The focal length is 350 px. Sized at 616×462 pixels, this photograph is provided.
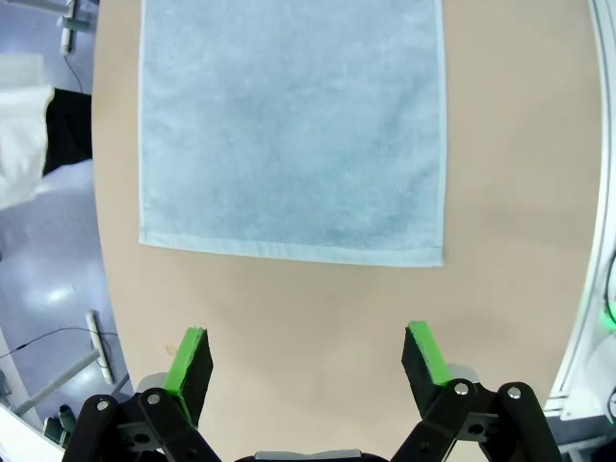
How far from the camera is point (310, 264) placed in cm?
35.5

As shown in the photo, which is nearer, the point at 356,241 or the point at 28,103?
the point at 356,241

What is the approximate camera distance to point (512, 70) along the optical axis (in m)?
0.261

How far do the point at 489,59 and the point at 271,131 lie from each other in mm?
223

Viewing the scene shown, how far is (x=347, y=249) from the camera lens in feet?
1.121

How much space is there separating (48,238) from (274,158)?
2.025m

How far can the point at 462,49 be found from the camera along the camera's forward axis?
10.58 inches

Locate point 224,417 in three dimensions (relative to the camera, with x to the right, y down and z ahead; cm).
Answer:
(-11.7, 25.6, 44.3)

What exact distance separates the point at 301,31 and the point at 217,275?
0.905 ft

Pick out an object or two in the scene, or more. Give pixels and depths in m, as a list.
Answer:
- towel (290, 126): 0.325 m

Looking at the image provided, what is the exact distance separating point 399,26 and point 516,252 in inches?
9.61

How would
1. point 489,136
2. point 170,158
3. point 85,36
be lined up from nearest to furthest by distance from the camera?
point 489,136 < point 170,158 < point 85,36

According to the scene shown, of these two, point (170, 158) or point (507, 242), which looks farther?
point (170, 158)

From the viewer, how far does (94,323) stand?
170.8 centimetres

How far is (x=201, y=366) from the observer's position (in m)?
0.122

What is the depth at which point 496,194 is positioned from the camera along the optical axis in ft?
0.965

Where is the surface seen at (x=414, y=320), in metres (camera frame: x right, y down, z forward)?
(0.111, 0.085, 0.342)

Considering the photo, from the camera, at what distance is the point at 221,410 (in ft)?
1.446
